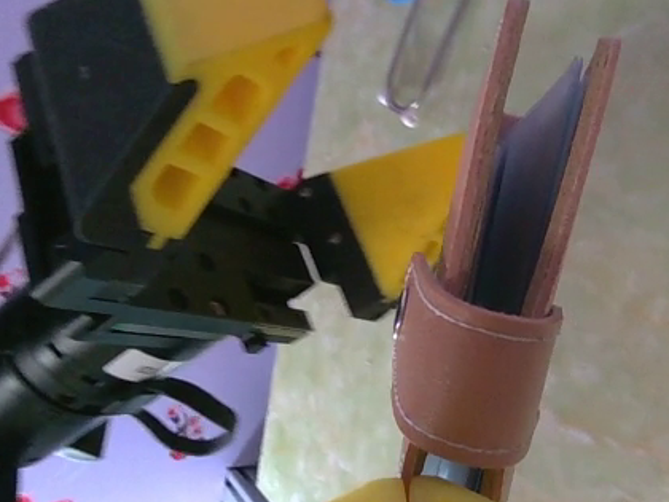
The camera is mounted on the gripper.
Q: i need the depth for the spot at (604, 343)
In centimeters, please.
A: 28.8 centimeters.
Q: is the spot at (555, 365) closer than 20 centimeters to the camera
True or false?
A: False.
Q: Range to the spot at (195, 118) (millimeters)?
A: 127 millimeters.
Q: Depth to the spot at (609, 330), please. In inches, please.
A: 11.3 inches.
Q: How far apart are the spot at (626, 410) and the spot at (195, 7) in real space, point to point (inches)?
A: 9.8 inches.
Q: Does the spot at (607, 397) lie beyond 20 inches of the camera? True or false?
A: False.
